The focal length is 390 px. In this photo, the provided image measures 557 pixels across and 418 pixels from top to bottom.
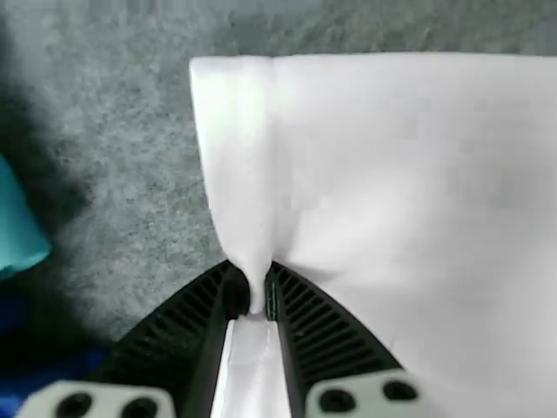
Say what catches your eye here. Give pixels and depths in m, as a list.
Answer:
- white shirt [418,192]: 0.118 m

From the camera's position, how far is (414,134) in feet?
0.367

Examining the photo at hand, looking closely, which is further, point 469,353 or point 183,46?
point 469,353

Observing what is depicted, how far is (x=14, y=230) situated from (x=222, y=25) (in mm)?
74

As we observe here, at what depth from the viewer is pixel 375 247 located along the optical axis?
123 mm

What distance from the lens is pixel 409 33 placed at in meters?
0.104

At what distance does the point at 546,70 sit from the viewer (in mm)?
104

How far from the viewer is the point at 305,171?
0.375 ft

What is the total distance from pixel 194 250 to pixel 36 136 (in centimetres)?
5.6

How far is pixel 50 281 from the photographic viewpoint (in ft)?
0.434

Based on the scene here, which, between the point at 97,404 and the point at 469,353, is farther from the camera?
the point at 469,353

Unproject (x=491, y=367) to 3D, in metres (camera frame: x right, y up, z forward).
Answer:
(0.076, -0.056, 0.136)

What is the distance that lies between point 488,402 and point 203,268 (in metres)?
0.110

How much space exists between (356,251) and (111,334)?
0.296 ft

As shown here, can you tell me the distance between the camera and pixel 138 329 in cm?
9.3

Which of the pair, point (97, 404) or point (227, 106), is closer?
point (97, 404)

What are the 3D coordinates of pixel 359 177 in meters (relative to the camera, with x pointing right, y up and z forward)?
(0.027, 0.008, 0.116)

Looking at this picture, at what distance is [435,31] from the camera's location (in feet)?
0.340
